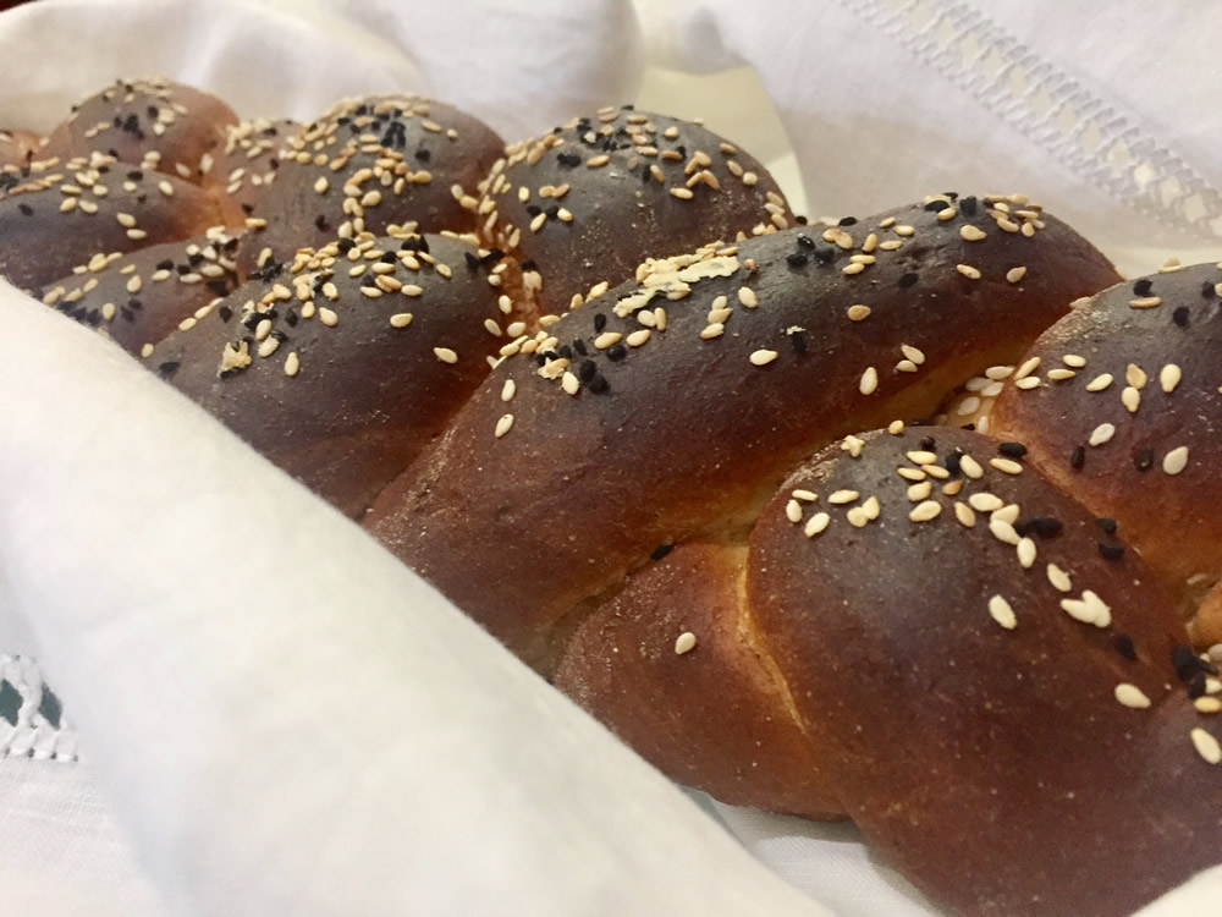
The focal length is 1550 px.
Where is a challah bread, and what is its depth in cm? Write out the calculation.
Location: (710, 399)
Edges: (398, 552), (1064, 228)
Span in pixels = sqrt((1064 - 398)^2 + (552 - 228)^2) = 741 px
Real span: about 9.5 cm
Depth = focal length * real span / span in pixels = 1550 * 9.5 / 741 = 19.9 cm
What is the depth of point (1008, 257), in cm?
20.5
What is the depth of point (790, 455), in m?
0.20
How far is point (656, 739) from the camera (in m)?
0.20
